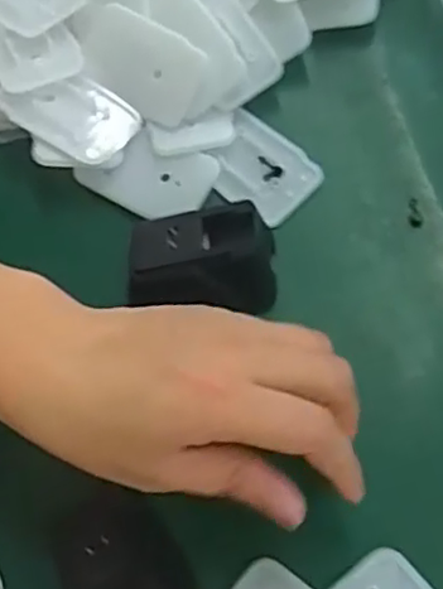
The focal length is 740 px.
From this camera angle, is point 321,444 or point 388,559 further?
point 388,559

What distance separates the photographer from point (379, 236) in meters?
0.360

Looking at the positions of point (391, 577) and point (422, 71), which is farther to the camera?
point (422, 71)

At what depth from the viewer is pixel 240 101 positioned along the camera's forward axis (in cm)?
38.2

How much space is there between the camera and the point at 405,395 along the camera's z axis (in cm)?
33.5

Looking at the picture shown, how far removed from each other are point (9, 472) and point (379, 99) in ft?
0.842

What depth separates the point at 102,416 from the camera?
26.0 cm

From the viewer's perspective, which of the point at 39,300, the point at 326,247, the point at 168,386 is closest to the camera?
the point at 168,386

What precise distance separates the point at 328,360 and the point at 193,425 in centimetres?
6.0

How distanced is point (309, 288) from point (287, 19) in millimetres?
147

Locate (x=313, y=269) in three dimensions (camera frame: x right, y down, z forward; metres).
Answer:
(0.045, -0.012, 0.360)

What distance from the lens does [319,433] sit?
0.262 meters

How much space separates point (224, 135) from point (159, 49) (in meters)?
0.055

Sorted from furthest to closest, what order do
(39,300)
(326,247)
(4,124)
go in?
(4,124), (326,247), (39,300)

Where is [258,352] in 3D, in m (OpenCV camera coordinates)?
(0.013, 0.021, 0.273)

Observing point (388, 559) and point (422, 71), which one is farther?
point (422, 71)

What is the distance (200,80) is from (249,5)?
0.056 metres

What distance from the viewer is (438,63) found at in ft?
1.257

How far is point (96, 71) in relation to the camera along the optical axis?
39.0cm

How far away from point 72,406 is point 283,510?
8.3 centimetres

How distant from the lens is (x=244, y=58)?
37.9cm

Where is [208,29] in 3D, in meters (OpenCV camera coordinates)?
(-0.007, -0.138, 0.382)

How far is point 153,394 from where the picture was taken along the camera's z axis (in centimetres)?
25.5
